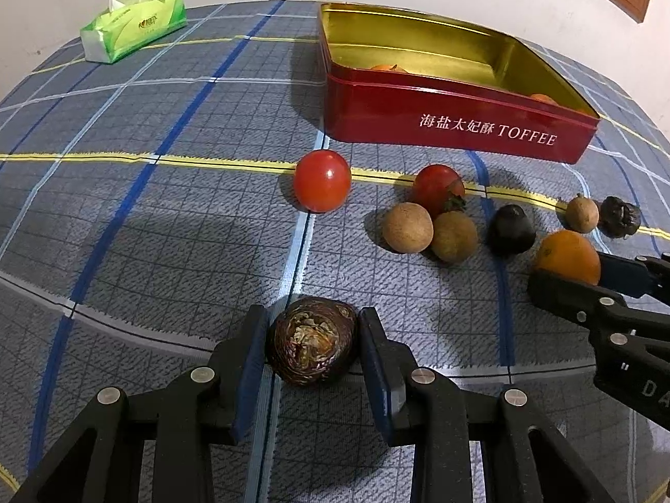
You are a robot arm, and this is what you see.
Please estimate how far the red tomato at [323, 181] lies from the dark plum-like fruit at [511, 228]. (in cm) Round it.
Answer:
10 centimetres
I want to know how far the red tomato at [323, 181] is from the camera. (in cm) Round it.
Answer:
14 centimetres
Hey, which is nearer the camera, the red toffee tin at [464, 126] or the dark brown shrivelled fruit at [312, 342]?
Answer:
the dark brown shrivelled fruit
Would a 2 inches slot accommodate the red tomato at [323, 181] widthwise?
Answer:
yep
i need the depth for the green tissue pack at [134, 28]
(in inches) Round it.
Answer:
12 inches
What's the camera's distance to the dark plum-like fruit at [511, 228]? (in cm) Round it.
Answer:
14 centimetres
